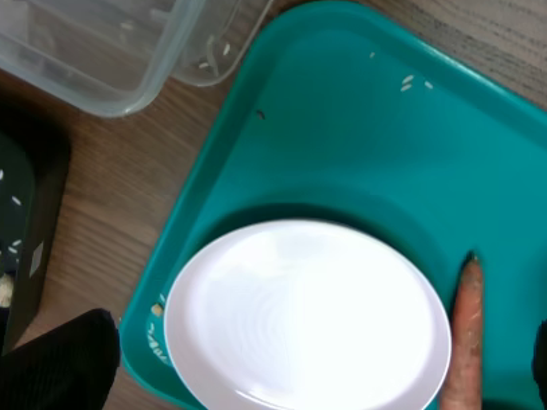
Question: fingertips to the tray at column 436, row 164 under 100 mm?
Answer: no

Question: fingertips—the plate at column 307, row 321 distance?
Answer: 211 mm

